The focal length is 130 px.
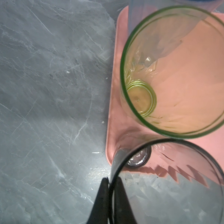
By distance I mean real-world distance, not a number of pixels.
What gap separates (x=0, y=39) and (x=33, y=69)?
0.08 meters

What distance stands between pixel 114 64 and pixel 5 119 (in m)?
0.21

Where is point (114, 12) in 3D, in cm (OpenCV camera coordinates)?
(0.5, -16.9, 22.7)

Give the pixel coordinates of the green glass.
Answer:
(181, 71)

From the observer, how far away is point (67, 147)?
8.82 inches

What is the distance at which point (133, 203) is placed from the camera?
0.12 meters

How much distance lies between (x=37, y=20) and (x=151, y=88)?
23.2cm

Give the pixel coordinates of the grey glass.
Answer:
[169, 184]

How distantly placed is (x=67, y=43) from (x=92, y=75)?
0.228ft

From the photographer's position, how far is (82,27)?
0.23 m

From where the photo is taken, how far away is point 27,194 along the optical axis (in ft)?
0.73

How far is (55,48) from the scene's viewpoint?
0.23 metres

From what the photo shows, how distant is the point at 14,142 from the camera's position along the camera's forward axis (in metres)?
0.22

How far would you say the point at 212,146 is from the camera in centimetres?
22.4

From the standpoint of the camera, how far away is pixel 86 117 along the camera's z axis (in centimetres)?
22.5

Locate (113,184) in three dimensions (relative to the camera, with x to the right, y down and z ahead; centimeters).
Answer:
(0.1, 4.4, 8.1)
